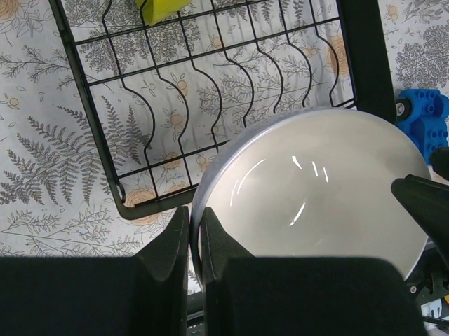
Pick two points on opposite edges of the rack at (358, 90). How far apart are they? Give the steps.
Real size ~ 28.7 cm
Edge pixels: (85, 111), (380, 23)
Size in pixels = sqrt((380 - 85)**2 + (111 - 23)**2) = 308 px
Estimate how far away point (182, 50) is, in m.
0.314
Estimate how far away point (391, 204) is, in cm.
15.9
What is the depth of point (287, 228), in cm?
18.7
